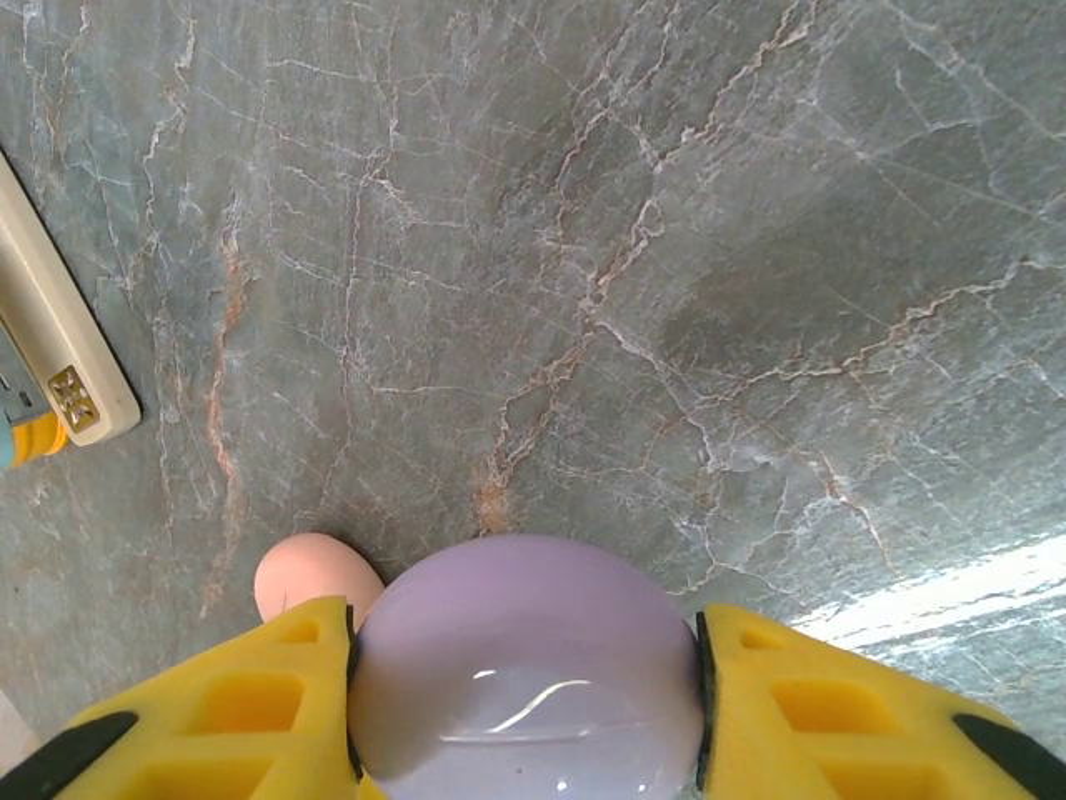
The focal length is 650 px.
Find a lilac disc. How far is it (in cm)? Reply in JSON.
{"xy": [527, 670], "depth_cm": 7.0}
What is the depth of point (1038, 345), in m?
0.102
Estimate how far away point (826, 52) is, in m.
0.101
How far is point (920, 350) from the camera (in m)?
0.110
